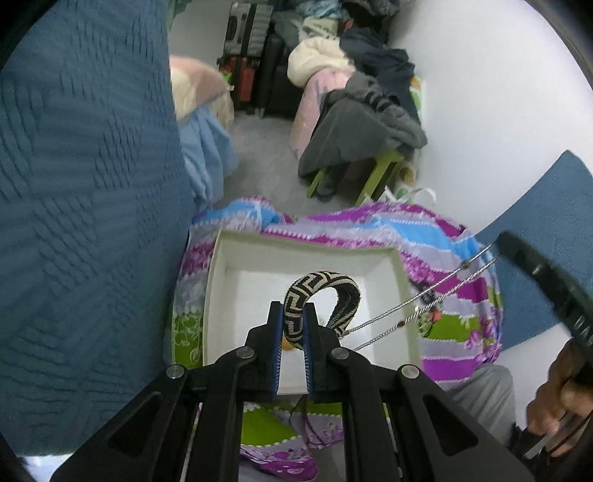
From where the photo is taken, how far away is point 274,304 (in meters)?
0.12

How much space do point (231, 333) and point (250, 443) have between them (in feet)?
0.53

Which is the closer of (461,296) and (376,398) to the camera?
(376,398)

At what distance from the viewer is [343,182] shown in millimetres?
1207

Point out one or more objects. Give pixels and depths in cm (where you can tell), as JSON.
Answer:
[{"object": "woven bangle", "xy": [320, 293]}, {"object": "white box", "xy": [304, 256], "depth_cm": 30.4}]

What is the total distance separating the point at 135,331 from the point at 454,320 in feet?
1.83

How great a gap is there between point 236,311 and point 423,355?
34.2 cm

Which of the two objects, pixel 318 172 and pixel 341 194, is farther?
pixel 341 194

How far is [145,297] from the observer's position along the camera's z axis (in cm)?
20.3

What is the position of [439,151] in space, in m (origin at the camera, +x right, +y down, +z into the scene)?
(0.617, -0.408, 0.744)

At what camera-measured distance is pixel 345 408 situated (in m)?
0.06

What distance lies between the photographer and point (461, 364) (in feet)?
1.12

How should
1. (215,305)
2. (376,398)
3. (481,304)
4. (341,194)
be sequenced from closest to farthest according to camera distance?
(376,398), (215,305), (481,304), (341,194)

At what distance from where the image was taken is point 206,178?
15.11 inches

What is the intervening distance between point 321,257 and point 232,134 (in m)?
1.26

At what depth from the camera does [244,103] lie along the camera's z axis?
4.467 feet

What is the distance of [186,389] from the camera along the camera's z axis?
62 mm

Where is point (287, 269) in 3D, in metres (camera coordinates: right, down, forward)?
(-0.007, 0.032, 0.347)
